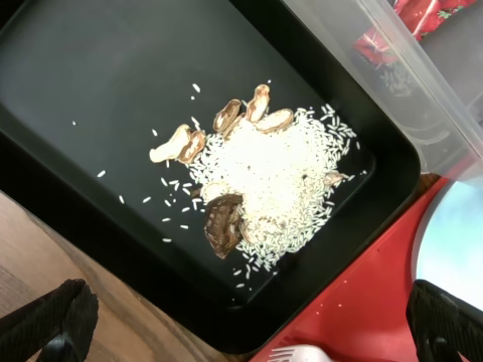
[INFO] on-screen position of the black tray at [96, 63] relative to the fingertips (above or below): above
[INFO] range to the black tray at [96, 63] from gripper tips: 189 millimeters
